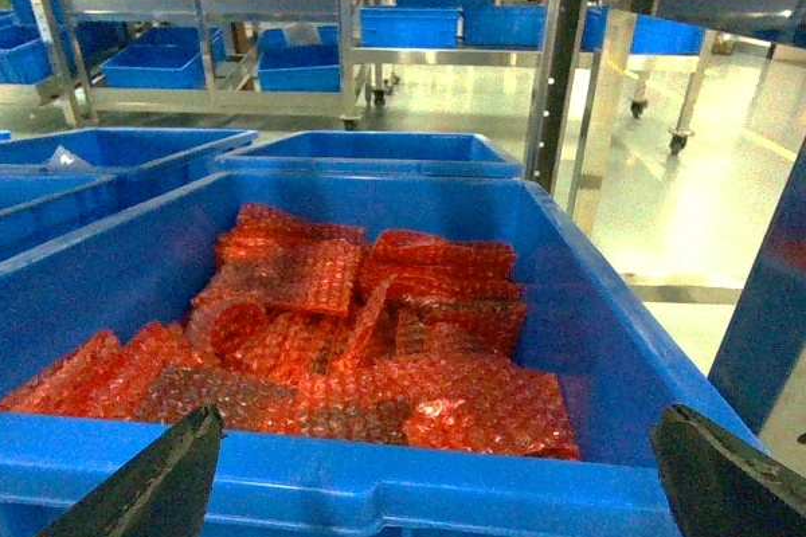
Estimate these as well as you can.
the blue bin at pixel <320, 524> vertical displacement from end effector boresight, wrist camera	5.6 cm down
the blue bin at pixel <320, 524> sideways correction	2.7 cm to the left
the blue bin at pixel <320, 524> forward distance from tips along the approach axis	2.0 cm
